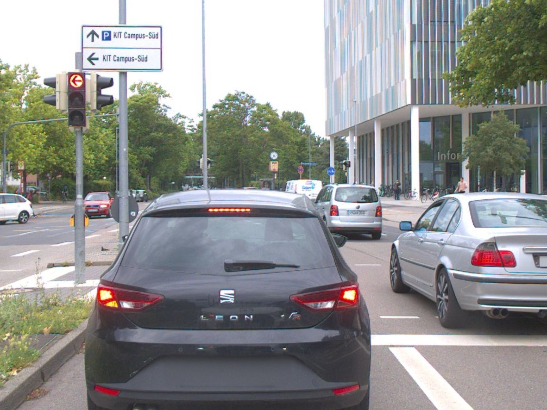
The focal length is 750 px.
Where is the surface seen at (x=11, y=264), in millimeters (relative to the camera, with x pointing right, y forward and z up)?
(-5628, 16071, -1221)

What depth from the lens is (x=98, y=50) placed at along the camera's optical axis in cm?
1585

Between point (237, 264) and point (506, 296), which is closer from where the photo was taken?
point (237, 264)

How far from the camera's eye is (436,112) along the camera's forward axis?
74.4m

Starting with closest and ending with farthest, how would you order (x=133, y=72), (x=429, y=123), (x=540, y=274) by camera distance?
(x=540, y=274) < (x=133, y=72) < (x=429, y=123)

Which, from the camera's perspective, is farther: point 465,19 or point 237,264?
point 465,19

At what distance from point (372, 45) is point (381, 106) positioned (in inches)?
289

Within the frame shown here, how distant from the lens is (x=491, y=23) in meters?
21.3

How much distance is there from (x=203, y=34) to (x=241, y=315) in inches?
1553

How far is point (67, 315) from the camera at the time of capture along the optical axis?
24.1 ft

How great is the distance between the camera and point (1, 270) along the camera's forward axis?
15.0 meters

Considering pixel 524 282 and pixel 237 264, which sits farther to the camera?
pixel 524 282

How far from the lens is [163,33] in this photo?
15.9 meters

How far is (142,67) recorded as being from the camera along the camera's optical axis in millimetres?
15880

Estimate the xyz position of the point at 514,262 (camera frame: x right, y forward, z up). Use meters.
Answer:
(2.18, 6.80, -0.49)

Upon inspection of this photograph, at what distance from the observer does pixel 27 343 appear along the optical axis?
5802 mm

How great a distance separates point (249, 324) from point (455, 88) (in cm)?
2298

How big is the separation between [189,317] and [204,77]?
38972mm

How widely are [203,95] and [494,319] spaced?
36308mm

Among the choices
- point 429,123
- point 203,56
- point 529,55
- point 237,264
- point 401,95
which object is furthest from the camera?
point 429,123

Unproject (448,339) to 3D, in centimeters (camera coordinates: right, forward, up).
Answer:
(174, 750, -128)

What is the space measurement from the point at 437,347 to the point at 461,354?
271mm

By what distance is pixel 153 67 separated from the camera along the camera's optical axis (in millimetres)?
15888
